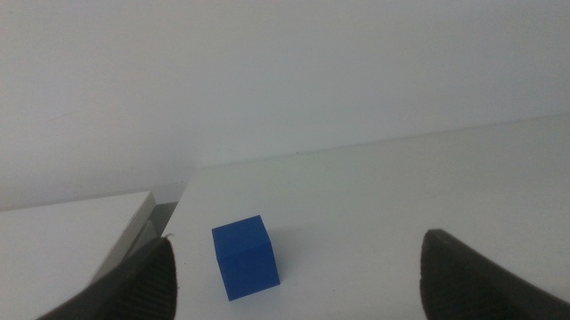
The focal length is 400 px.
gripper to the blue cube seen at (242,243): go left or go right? left
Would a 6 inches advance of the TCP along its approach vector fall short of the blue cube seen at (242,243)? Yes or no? Yes.
